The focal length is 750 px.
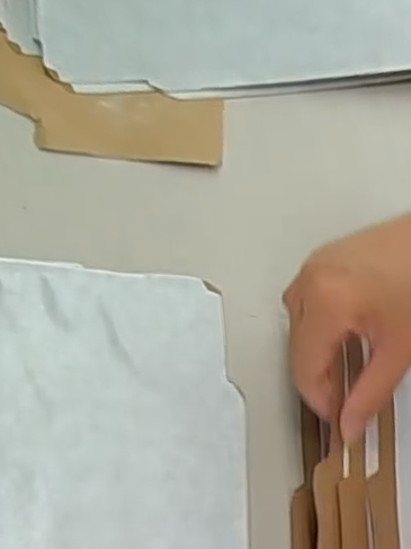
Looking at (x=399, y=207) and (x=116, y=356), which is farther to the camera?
(x=399, y=207)

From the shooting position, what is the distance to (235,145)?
52.2 centimetres

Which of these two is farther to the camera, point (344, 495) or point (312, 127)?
point (312, 127)

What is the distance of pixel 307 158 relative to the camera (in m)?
0.53

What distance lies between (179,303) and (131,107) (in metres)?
0.16

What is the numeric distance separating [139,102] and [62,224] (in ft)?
0.37

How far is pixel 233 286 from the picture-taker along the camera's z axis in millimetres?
465

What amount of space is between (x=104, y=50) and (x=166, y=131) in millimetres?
78

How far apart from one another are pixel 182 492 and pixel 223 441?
0.04 meters

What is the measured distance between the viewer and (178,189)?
50.1 cm

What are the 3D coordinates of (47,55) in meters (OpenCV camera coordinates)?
(-0.108, -0.148, 0.544)

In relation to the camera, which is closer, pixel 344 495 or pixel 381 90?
pixel 344 495

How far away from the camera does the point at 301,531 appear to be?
0.38 m

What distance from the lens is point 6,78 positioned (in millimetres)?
540

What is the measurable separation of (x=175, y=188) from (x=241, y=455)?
188 millimetres

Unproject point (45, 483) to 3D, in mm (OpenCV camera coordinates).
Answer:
(-84, 108, 381)

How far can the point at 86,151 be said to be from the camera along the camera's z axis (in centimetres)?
51.1

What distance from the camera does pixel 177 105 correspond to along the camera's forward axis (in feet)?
1.78

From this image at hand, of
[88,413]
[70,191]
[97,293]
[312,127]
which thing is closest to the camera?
[88,413]

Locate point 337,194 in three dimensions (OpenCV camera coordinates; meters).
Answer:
(0.088, -0.052, 0.514)

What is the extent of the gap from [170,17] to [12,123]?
0.444ft

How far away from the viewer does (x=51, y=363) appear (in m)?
0.42

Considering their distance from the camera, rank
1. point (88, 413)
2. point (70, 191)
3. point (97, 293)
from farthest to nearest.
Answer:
point (70, 191)
point (97, 293)
point (88, 413)
